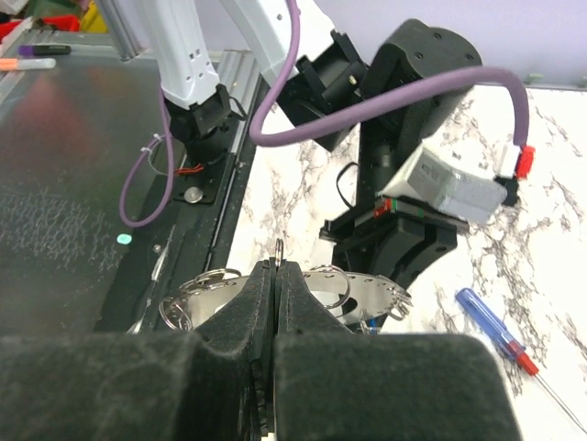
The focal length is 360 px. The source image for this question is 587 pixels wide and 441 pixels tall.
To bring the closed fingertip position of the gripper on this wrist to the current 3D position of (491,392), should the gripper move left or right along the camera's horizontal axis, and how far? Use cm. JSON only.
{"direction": "right", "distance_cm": 2.2}

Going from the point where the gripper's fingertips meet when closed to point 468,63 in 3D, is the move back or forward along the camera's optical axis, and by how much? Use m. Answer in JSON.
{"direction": "forward", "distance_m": 0.094}

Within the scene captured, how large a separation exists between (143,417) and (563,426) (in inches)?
20.68

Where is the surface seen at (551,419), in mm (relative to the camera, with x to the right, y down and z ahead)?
(287, 221, 400)

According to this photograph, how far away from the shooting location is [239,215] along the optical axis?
1.832 feet

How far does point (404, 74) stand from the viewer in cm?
24.6

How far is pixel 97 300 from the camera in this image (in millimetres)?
493

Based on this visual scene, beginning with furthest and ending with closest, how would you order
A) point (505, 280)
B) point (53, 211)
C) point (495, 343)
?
point (53, 211), point (505, 280), point (495, 343)

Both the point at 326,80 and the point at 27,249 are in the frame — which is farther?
the point at 27,249

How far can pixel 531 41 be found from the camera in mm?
658

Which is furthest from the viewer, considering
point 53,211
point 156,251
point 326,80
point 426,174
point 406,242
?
point 53,211

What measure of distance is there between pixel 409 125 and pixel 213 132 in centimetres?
36.3

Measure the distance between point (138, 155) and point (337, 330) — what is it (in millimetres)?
635

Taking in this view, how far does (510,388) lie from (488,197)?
335 millimetres

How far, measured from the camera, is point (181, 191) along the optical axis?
579 millimetres

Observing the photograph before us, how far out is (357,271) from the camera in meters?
0.30

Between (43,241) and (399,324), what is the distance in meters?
0.54

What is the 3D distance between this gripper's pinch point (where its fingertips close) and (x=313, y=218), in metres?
0.40

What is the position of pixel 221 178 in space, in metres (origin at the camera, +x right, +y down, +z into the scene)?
(-0.123, -0.073, 0.590)

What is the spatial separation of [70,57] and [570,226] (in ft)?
3.32

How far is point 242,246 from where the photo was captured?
1.739 feet

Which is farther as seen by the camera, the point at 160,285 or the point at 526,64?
the point at 526,64

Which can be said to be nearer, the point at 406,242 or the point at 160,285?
the point at 406,242

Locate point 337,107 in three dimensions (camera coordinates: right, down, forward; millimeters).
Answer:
(37, -102, 317)

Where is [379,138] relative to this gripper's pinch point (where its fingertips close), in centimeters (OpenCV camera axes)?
(7.6, -9.1, 15.6)

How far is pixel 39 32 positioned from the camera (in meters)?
0.84

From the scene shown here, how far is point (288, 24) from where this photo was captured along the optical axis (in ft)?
0.95
